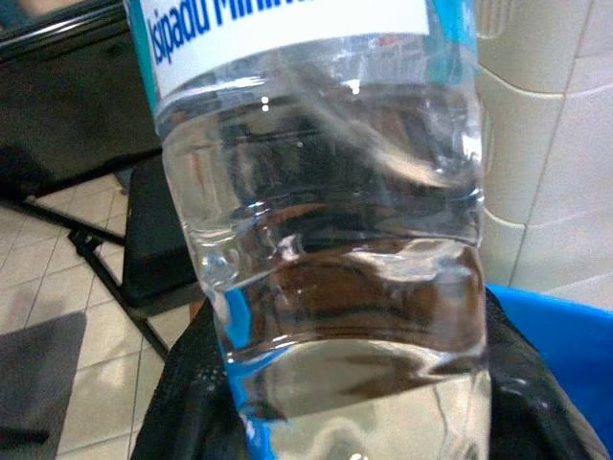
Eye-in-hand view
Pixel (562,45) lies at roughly 31 cm from the camera.
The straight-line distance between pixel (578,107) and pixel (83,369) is 107 cm.
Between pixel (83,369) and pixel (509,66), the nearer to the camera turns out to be pixel (509,66).
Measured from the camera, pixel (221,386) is 6 cm away.
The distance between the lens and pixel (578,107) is 36 cm.
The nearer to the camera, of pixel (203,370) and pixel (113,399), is pixel (203,370).
